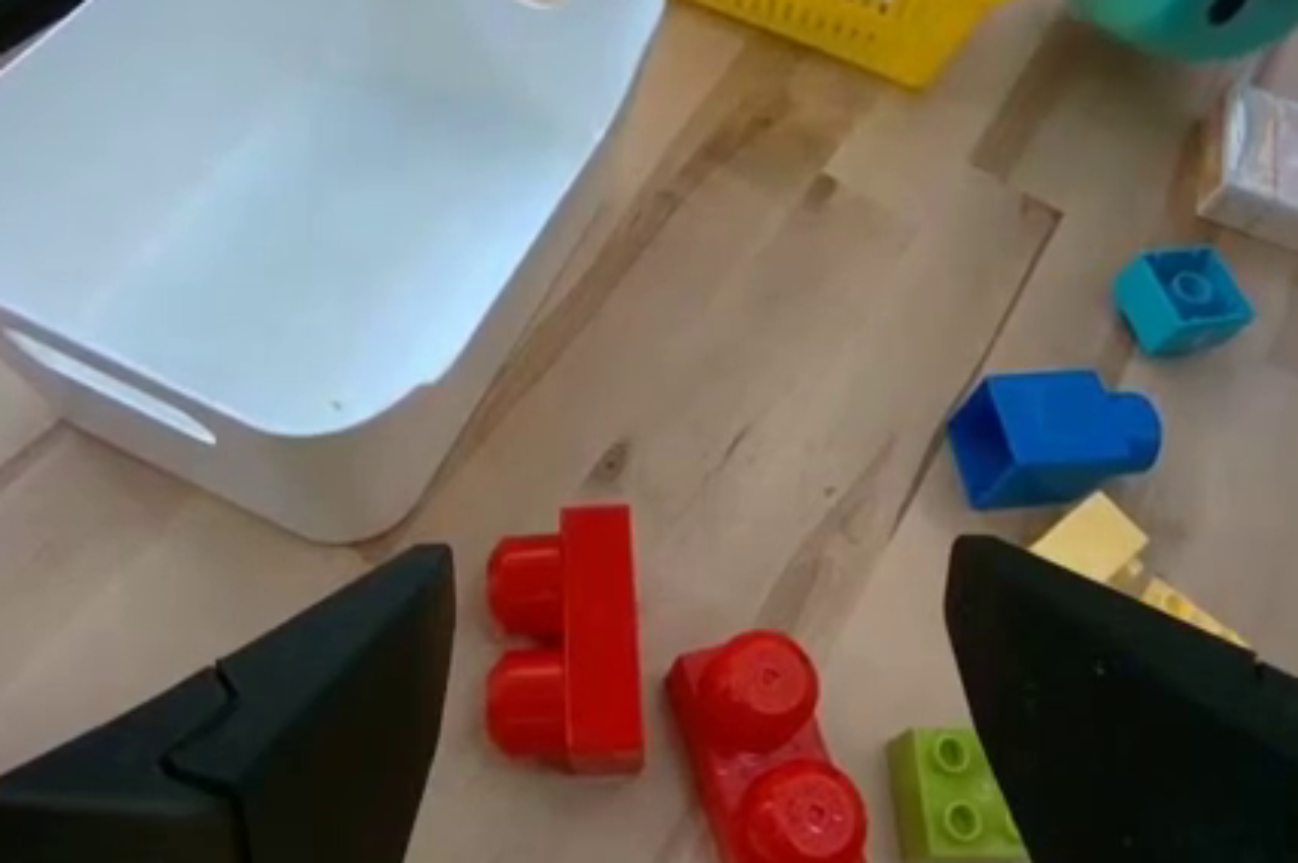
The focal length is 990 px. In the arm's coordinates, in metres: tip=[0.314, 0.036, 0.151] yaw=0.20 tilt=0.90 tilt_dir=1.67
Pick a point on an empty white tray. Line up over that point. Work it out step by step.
Empty white tray: at (241, 186)
Spot straight below the gripper: (576, 818)
Error right in the image ~ -0.119 m
Error up in the image ~ 0.202 m
Image right, in the arm's axes = (cos(yaw), sin(yaw)) = (cos(0.20), sin(0.20)) = (0.980, 0.199)
Image up, in the arm's axes = (-sin(yaw), cos(yaw)) = (-0.199, 0.980)
Move = error right * image right + error up * image up = -0.119 * (0.980, 0.199) + 0.202 * (-0.199, 0.980) = (-0.157, 0.174) m
New position = tip + move = (0.314, 0.036) + (-0.157, 0.174) = (0.157, 0.210) m
Length of the move = sqrt((-0.157)**2 + 0.174**2) = 0.234 m
Already lined up (within 0.02 m)? 0.234 >= 0.02, so no
